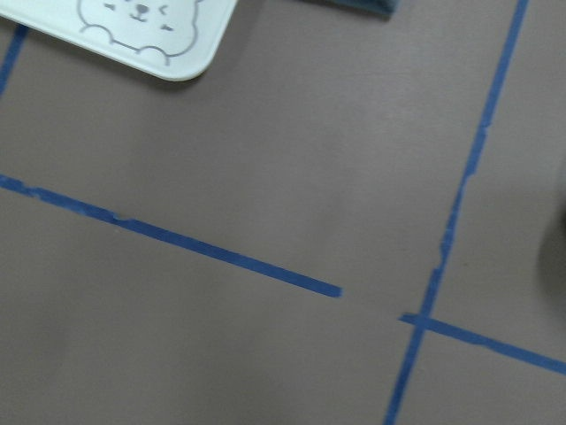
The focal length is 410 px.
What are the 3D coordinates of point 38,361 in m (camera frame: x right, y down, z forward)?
(-0.193, 0.118, 0.320)

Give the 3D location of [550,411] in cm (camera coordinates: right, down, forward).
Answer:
(22.5, 16.9, 34.3)

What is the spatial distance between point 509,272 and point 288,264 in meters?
0.190

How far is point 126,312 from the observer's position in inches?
12.89

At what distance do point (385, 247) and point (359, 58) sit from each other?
0.538 ft

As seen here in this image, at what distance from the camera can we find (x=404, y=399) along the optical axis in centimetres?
33.6

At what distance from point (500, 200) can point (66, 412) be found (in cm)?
39.5

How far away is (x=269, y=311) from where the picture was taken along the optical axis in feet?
1.098

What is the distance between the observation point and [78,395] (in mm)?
321

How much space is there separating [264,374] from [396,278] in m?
0.134

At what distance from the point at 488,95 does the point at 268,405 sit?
1.062ft

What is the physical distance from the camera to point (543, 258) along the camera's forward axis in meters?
0.352

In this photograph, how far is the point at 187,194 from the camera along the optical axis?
1.104 ft

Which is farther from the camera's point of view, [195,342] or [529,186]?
[529,186]

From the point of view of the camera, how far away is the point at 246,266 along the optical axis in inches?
13.19

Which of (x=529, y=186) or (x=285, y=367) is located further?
(x=529, y=186)

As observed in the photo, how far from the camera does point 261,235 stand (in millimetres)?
338

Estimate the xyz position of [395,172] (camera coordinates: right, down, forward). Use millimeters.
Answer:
(95, -33, 349)

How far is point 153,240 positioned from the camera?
0.332 meters

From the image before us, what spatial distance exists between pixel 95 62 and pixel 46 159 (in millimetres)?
90
